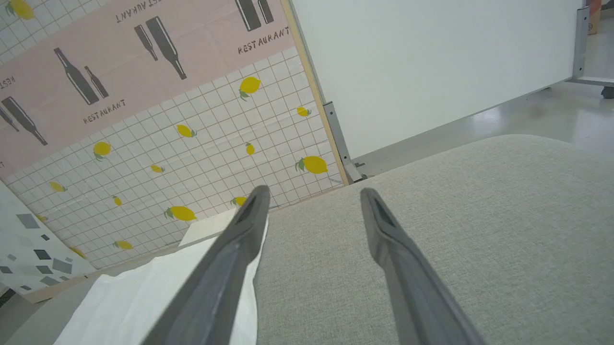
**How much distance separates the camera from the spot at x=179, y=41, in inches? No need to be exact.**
28 inches

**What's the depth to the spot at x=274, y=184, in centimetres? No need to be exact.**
95 centimetres

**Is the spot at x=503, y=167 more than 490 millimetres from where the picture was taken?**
no

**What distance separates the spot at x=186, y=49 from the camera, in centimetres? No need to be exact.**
73 centimetres

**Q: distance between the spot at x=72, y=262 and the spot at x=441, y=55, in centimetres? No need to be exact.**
190 centimetres

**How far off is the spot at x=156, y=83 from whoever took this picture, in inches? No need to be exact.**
30 inches

